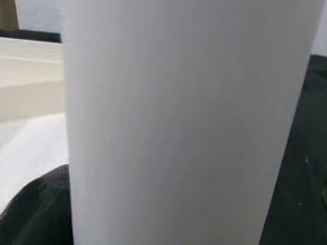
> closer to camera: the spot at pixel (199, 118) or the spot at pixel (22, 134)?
Between the spot at pixel (199, 118) and the spot at pixel (22, 134), the one that comes first in depth is the spot at pixel (199, 118).
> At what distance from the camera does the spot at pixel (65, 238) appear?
The scene depth at the spot at pixel (65, 238) is 6.9 cm.
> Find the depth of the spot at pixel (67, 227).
Along the camera's viewing axis, the spot at pixel (67, 227) is 6.9 cm out.
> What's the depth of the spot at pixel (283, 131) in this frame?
The spot at pixel (283, 131) lies at roughly 6.3 cm from the camera.
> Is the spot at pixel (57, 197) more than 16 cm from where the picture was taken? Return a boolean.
False
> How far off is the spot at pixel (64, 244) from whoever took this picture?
The image puts the spot at pixel (64, 244) at a depth of 6.8 cm.
